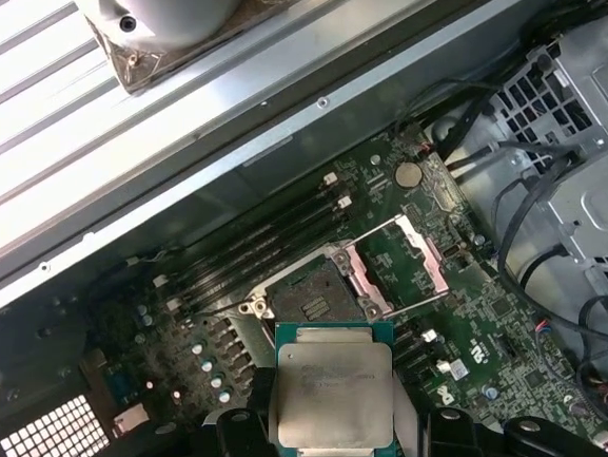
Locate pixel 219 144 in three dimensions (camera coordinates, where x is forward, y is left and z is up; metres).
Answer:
(0.178, 0.036, 0.036)

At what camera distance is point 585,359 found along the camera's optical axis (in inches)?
12.00

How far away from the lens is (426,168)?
324mm

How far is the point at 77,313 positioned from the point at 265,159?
0.544 ft

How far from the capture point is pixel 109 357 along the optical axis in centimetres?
30.5

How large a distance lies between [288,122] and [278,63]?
0.202 metres

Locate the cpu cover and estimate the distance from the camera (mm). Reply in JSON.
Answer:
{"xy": [435, 268], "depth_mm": 315}

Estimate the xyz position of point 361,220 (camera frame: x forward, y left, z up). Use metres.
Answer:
(0.323, -0.045, 0.007)

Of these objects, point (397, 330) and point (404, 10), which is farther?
point (404, 10)

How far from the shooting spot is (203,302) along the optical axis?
0.322 metres

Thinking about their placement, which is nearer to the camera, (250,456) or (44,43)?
(250,456)

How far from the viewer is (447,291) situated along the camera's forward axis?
0.307 metres

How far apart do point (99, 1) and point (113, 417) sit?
30.0 centimetres

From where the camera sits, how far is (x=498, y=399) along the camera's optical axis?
1.019 feet

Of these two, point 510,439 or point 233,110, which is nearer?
point 510,439

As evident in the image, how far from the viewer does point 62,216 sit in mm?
355

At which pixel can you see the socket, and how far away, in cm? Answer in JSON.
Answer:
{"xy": [313, 302], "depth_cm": 31.8}

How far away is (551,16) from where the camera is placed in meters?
0.249

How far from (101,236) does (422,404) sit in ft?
0.466
